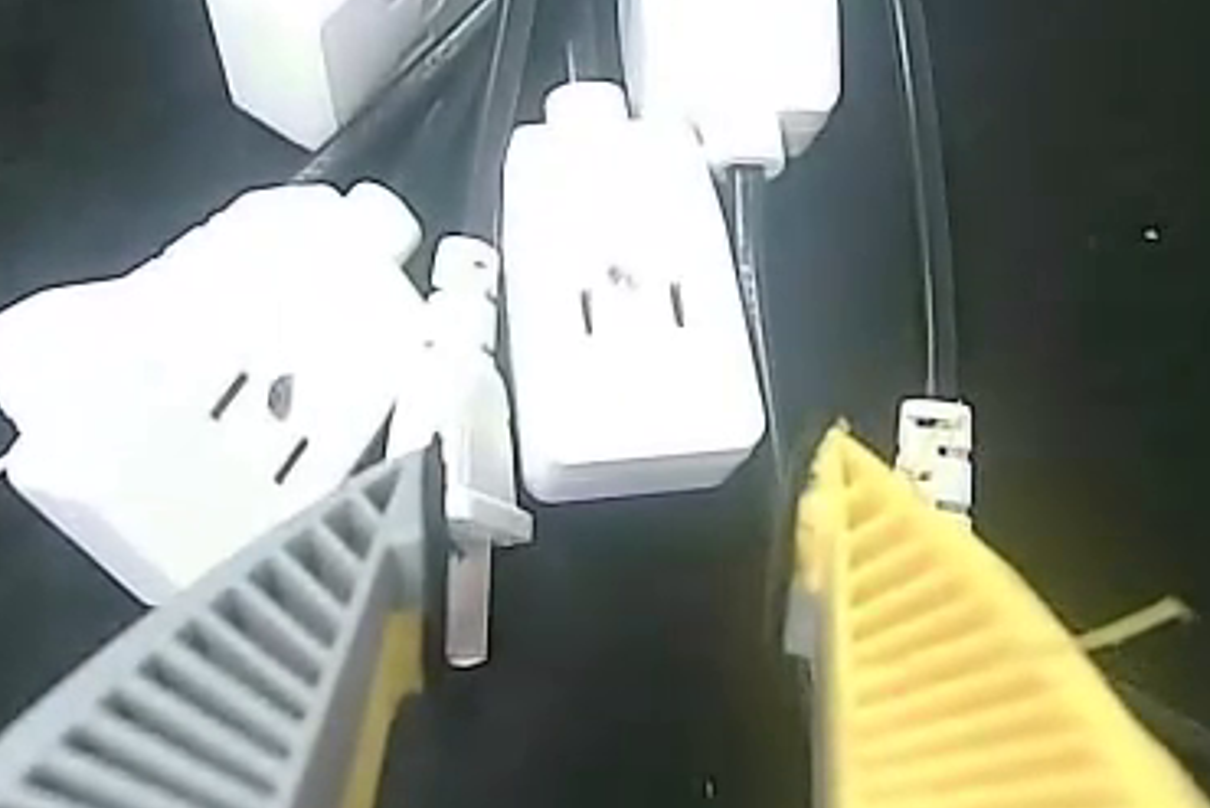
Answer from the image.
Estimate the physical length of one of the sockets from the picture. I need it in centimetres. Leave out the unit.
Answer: 6
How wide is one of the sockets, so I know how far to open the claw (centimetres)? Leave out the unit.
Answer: 3
